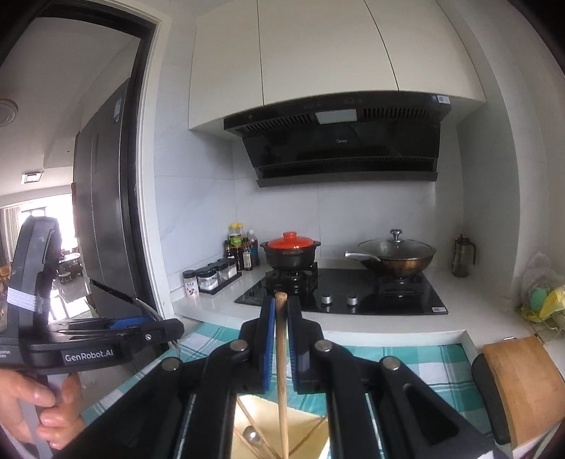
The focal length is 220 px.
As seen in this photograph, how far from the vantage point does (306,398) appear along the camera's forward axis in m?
0.377

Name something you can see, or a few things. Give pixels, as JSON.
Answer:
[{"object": "chopstick", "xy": [282, 372]}]

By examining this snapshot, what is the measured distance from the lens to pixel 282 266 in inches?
34.02

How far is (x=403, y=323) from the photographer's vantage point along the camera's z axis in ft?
1.737

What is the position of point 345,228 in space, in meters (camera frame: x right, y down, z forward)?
(0.318, -0.005, 1.077)

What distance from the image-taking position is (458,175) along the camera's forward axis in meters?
0.822

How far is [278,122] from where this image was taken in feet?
2.644

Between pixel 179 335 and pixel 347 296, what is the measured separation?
0.696 m

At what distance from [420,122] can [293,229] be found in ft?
2.713

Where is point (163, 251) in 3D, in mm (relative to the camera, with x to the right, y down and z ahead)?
(-456, 79, 758)

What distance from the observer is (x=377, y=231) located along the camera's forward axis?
1.021m

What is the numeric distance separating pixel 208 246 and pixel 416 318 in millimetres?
928

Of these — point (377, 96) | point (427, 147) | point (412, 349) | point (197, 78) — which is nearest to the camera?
point (412, 349)

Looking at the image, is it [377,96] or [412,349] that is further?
[377,96]

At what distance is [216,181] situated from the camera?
1.094 meters

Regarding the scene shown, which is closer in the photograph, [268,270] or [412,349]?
[412,349]

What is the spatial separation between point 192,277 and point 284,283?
370 millimetres

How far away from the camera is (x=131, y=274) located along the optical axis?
776mm
